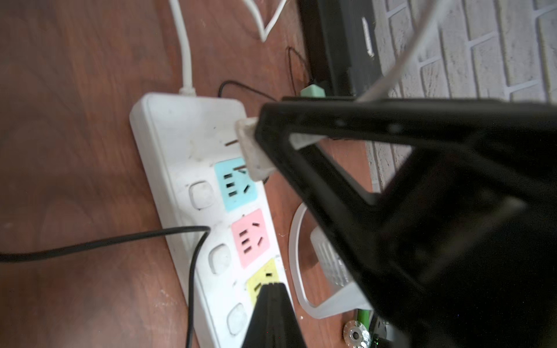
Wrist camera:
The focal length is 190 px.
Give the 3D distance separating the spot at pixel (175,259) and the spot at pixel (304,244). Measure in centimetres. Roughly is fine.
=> 16 cm
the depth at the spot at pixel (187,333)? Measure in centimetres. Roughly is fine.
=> 12 cm
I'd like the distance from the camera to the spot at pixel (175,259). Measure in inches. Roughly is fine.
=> 5 in
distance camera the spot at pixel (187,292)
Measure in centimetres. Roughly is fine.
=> 13 cm
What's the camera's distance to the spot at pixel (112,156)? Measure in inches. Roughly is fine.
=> 4 in
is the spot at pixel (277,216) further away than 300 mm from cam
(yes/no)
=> no
